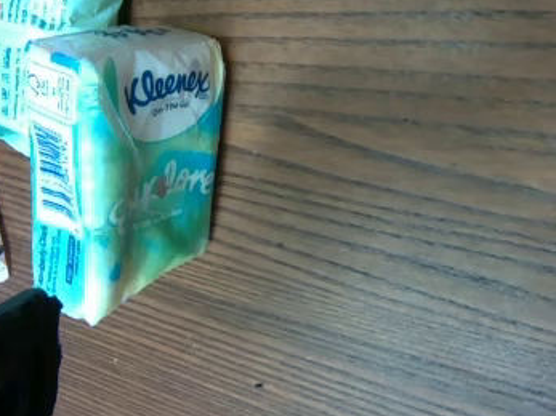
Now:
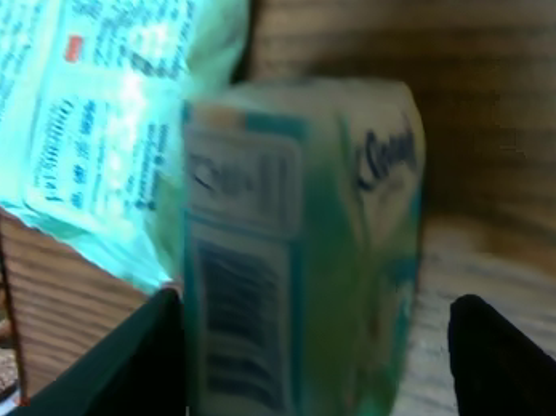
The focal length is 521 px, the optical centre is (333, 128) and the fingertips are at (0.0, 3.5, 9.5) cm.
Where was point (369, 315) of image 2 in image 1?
[153, 180]
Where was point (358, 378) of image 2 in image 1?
[127, 210]
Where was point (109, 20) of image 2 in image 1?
out of view
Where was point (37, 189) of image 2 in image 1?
out of view
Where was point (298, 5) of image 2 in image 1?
out of view
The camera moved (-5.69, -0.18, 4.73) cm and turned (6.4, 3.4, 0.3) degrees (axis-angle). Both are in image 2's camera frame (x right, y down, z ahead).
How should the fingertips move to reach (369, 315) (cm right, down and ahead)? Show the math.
Match in image 1: (153, 180)
Lens distortion: small
Corrected for the turn = (153, 180) rotated by (-6.4, -3.4, -0.3) degrees = (114, 243)
Parallax in x = 114 - 369 = -255 px
Pixels from centre = 114 - 333 = -219 px
Depth = (focal length · move right - pixels from centre · move ahead) / parallax = (521 · (-5.69) - (-219) · 4.73) / (-255) = (-2964.49 - (-1035.87)) / (-255) = -1928.62 / (-255) = 7.6 cm
Right of the camera = (x - centre x) · depth / focal length = (369 - 333) · 7.6 / 521 = 0.5 cm
Down from the camera = (y - centre y) · depth / focal length = (315 - 128) · 7.6 / 521 = 2.7 cm
Offset = (right, down, depth) - fingertips = (0.5, 2.7, 7.6) - (0.0, 3.5, 9.5) = (0.5, -0.8, -1.9) cm
Between the fingers? maybe
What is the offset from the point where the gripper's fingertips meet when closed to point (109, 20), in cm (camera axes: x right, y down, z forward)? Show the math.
Match in image 1: out of view, so can't triangulate
Depth by eye ≈ 9.9 cm
Right of the camera = (x - centre x) · depth / focal length = (109 - 333) · 9.9 / 521 = -4.3 cm
Down from the camera = (y - centre y) · depth / focal length = (20 - 128) · 9.9 / 521 = -2.1 cm
Offset = (right, down, depth) - fingertips = (-4.3, -2.1, 9.9) - (0.0, 3.5, 9.5) = (-4.3, -5.6, 0.4) cm
Between the fingers? no
